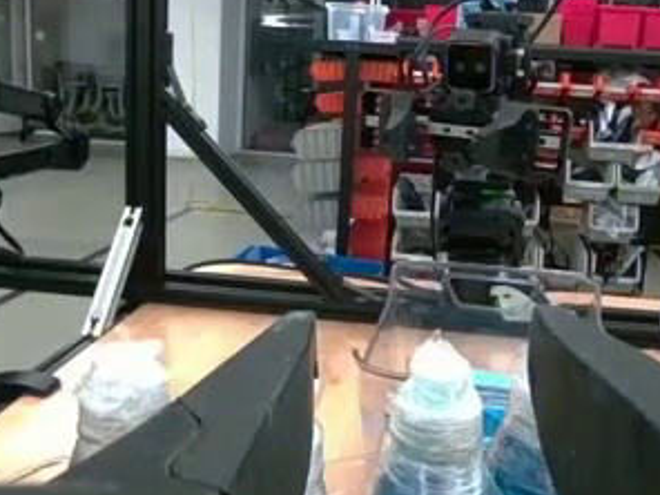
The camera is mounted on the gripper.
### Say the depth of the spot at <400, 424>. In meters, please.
0.24 m

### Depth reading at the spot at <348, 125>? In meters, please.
2.61 m

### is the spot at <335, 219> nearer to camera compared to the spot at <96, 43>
yes

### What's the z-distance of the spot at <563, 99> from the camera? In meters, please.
2.14 m

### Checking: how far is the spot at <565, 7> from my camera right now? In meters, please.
2.10 m

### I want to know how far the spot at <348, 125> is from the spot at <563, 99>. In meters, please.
0.79 m

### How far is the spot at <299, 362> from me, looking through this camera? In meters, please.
0.09 m

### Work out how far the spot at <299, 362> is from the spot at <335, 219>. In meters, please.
2.66 m

